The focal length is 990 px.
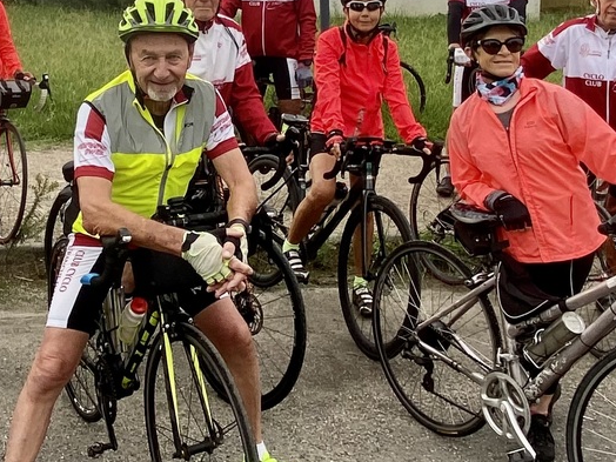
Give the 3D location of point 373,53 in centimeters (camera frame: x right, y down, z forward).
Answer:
(37, -106, 595)

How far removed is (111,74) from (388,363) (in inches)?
353

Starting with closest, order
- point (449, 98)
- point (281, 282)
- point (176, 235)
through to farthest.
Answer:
point (176, 235)
point (281, 282)
point (449, 98)

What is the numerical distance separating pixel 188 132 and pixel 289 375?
4.47 ft

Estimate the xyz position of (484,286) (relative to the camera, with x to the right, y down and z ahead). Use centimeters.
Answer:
(69, 21, 414)

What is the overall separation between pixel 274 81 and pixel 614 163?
4330 mm

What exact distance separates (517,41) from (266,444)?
1.93m

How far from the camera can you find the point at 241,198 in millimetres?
3404

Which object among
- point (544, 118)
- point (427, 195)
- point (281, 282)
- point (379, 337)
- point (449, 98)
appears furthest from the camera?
point (449, 98)

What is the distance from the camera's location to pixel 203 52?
5.68m

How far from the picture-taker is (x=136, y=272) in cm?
337

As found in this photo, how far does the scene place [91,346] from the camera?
382 centimetres

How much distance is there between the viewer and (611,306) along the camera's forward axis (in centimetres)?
362

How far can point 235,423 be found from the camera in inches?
129

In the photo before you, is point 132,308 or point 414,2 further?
point 414,2

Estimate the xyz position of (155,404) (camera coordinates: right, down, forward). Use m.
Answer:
(-0.55, 0.62, 3.54)

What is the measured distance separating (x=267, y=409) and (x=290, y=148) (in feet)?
6.00

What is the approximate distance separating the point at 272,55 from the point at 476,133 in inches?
153

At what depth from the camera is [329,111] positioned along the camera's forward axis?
18.4 feet

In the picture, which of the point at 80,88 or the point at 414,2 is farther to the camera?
the point at 414,2

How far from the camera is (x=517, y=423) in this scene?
3.95 m

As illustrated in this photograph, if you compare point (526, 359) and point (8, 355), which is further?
point (8, 355)

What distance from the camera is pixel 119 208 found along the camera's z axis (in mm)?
3197
